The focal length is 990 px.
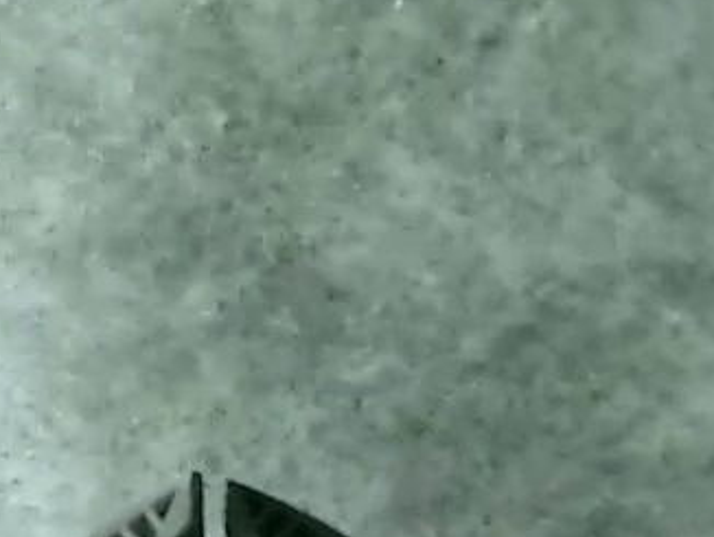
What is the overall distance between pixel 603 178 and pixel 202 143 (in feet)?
0.17

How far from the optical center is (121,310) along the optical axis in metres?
0.13

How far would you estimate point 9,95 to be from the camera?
0.436 feet

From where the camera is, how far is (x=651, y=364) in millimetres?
129

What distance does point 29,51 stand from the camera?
0.433 ft

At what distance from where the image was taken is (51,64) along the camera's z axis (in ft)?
0.43

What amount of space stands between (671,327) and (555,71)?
36 millimetres

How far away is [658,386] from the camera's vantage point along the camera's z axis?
129mm

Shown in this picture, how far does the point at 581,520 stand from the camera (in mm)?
131

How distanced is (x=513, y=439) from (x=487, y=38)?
52 mm

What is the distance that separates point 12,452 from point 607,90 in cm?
9.4

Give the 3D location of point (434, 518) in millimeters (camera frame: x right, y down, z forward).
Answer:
(11, 34, 132)

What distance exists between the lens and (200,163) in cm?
13.1

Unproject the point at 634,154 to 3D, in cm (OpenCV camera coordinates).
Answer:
(3.5, -1.4, 12.7)

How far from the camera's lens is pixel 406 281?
13.0cm

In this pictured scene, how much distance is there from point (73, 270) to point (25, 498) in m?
0.03

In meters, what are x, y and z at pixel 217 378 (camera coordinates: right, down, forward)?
(-0.019, 0.015, 0.133)
